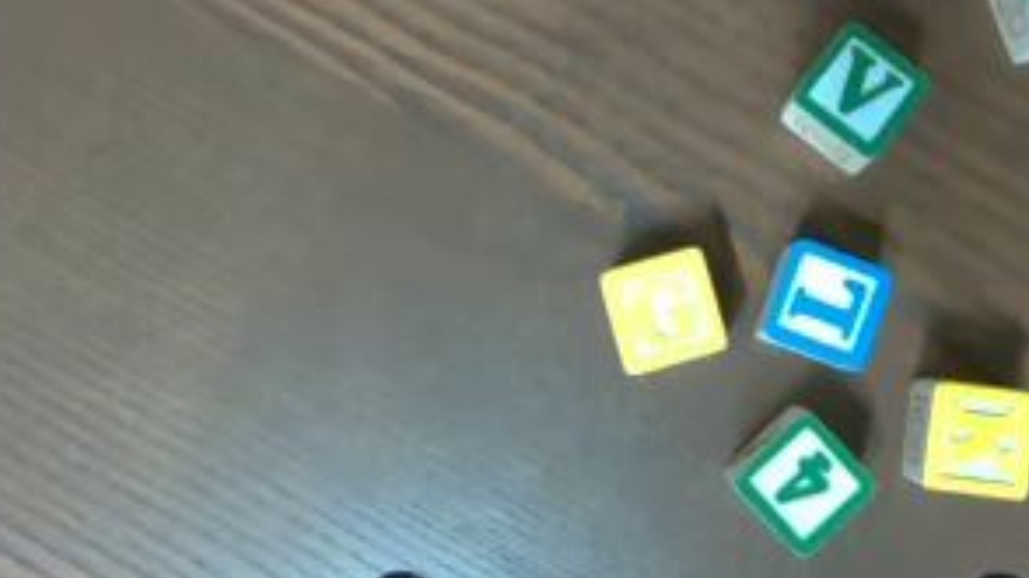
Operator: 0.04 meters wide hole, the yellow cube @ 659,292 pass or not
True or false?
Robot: true
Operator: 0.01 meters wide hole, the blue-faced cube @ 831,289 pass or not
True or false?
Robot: false
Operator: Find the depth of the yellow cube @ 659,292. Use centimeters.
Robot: 32.2
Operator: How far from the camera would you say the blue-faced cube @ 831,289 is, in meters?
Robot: 0.323
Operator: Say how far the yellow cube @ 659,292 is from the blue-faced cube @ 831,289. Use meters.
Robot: 0.049
